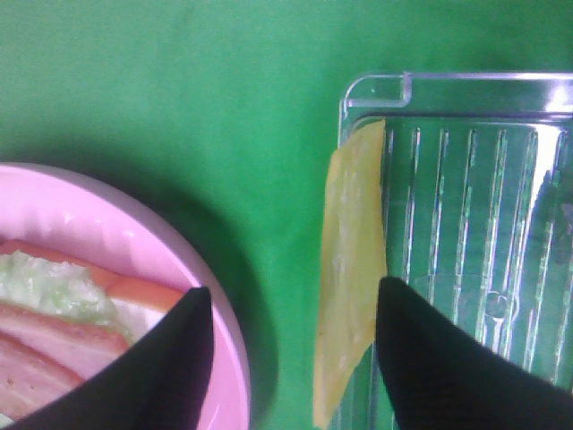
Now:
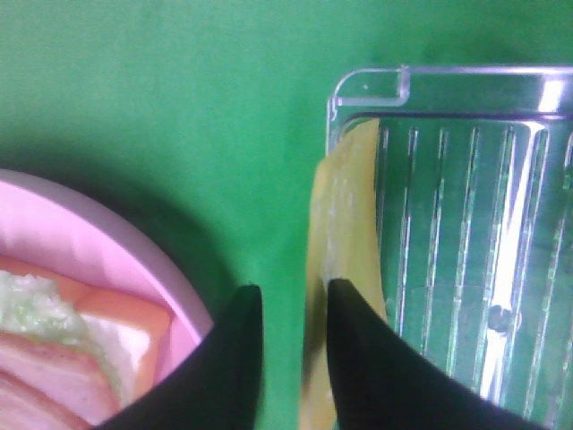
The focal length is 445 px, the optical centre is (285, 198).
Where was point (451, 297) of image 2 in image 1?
[451, 286]
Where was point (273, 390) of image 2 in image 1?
[286, 373]
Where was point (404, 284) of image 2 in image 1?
[407, 273]
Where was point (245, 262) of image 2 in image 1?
[262, 252]
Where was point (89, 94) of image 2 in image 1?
[123, 98]
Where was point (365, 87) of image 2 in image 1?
[373, 90]
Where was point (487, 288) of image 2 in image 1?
[484, 277]
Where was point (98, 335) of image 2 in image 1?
[127, 317]
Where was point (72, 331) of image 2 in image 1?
[104, 314]
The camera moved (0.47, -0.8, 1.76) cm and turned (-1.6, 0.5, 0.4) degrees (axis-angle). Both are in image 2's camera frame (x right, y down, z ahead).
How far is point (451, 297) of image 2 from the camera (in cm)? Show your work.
Match in image 1: (451, 286)
Lens distortion: small
Without the rotation = (451, 286) rotated by (1.6, -0.5, -0.4) degrees = (446, 272)
Shift in y = 272 − 297 = -25 px
Pixels from centre = 272 − 198 = 74 px
Depth = (focal length × move down − pixels from centre × move ahead) ÷ shift = (445 × (-0.8) − 74 × 1.76) ÷ (-25) = (-356 − 130.24) ÷ (-25) = -486.24 ÷ (-25) = 19.4 cm
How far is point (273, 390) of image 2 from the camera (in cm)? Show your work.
Match in image 1: (286, 373)
Lens distortion: small
Without the rotation = (286, 373) rotated by (1.6, -0.5, -0.4) degrees = (283, 359)
Shift in y = 359 − 390 = -31 px
Pixels from centre = 359 − 198 = 161 px
Depth = (focal length × move down − pixels from centre × move ahead) ÷ shift = (445 × (-0.8) − 161 × 1.76) ÷ (-31) = (-356 − 283.36) ÷ (-31) = -639.36 ÷ (-31) = 20.6 cm
